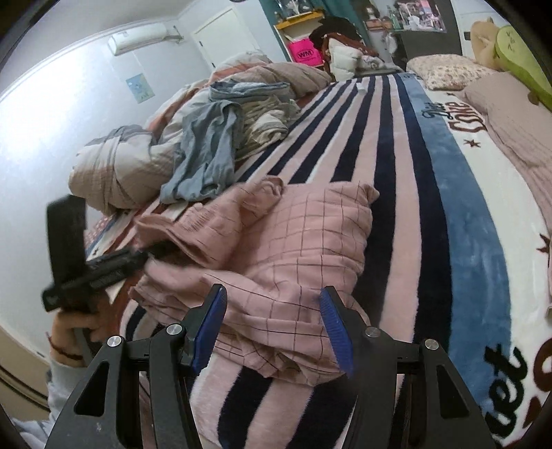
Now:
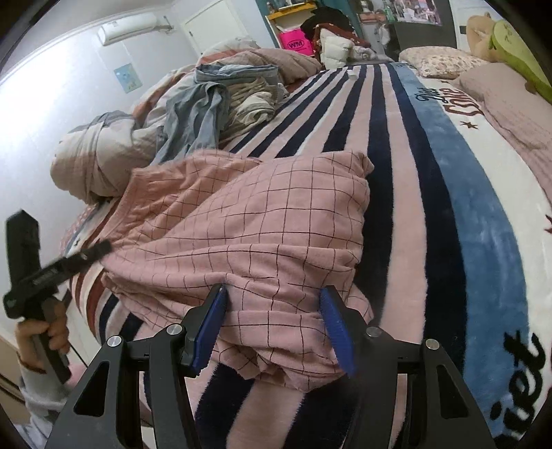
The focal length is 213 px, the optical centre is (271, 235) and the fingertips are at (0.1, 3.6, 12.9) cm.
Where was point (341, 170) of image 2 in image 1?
[348, 201]
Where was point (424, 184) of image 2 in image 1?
[424, 210]
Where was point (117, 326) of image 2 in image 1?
[145, 334]
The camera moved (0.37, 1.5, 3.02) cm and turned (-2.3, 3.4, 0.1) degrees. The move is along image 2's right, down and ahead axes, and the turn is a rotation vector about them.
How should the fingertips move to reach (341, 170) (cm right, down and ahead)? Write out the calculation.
Match in image 1: (348, 201)
Lens distortion: too large to triangulate
Depth by eye ~ 14.5 cm
Right of the camera ~ 5.1 cm
Down from the camera ~ -4.7 cm
Offset = (right, down, depth) - fingertips = (5.1, -4.7, 14.5) - (0.1, 3.6, 12.9) = (5.0, -8.3, 1.6) cm
Between the fingers? no
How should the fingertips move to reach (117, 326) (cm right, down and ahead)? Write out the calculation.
Match in image 1: (145, 334)
Lens distortion: too large to triangulate
Depth by eye ~ 18.4 cm
Right of the camera ~ -18.2 cm
Down from the camera ~ 10.7 cm
Offset = (right, down, depth) - fingertips = (-18.2, 10.7, 18.4) - (0.1, 3.6, 12.9) = (-18.3, 7.1, 5.5) cm
Between the fingers? no
